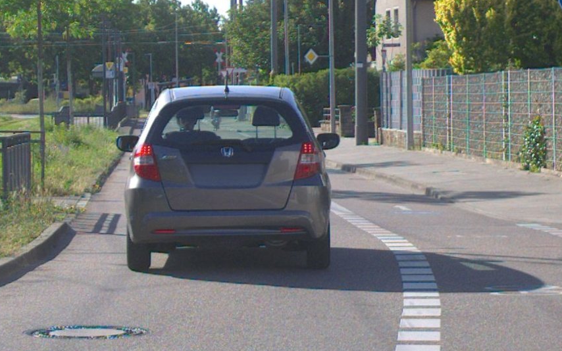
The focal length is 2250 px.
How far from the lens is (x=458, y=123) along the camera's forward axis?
5536 cm

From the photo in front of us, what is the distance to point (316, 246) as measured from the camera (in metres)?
17.4

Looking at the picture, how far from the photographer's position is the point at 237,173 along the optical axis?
1736cm

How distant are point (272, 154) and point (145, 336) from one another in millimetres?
3888

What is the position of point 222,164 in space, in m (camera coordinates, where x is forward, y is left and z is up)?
(17.19, 0.45, 0.08)

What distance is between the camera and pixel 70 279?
17.8 meters

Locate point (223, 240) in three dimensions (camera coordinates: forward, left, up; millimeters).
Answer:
(17257, 442, -499)

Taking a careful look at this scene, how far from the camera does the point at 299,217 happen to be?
17226 millimetres

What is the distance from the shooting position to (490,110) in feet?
163

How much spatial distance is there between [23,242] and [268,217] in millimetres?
3936

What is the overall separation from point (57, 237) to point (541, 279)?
5.63 m

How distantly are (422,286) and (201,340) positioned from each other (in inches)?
158

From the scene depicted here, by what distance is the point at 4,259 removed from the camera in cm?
1862

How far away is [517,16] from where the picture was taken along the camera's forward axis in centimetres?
5441

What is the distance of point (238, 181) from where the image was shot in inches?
673

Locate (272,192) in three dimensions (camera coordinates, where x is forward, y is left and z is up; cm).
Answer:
(1732, 7, -13)
